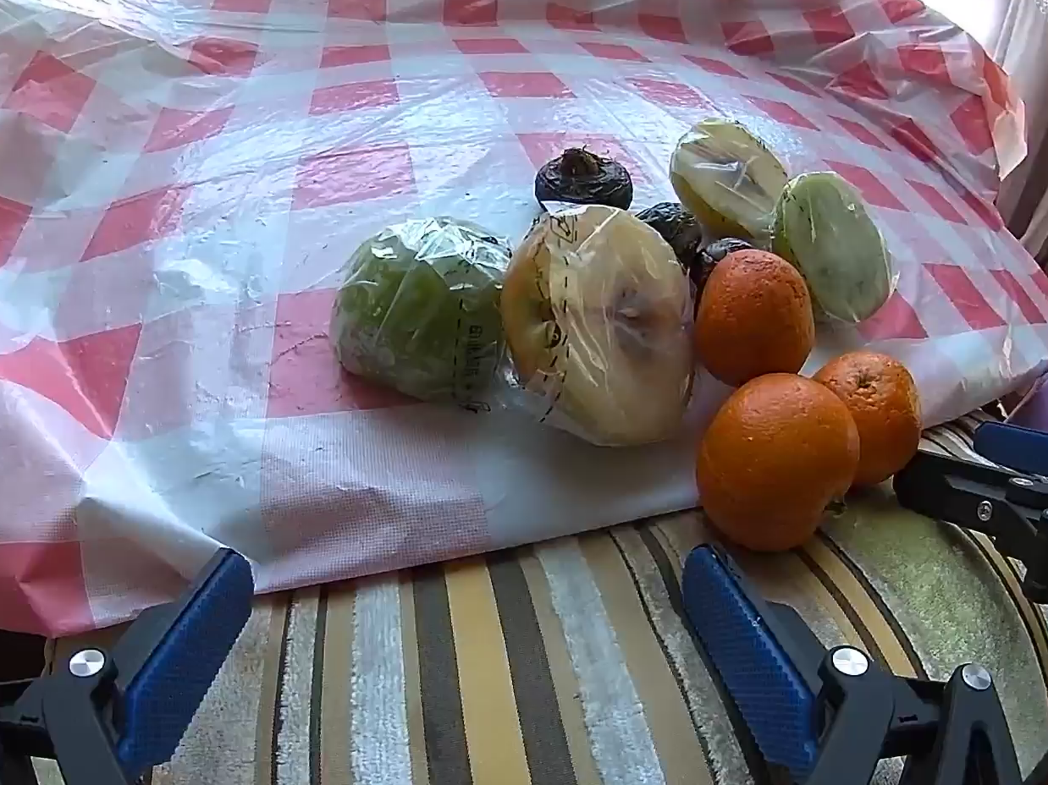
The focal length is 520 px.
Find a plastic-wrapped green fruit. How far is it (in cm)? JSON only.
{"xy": [414, 325], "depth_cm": 13.2}
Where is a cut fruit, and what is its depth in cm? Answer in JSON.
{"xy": [592, 290], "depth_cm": 11.5}
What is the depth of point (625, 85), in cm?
31.3
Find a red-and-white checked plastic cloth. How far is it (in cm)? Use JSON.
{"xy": [160, 141], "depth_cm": 26.3}
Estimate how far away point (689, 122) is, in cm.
28.0
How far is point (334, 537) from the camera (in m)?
0.122
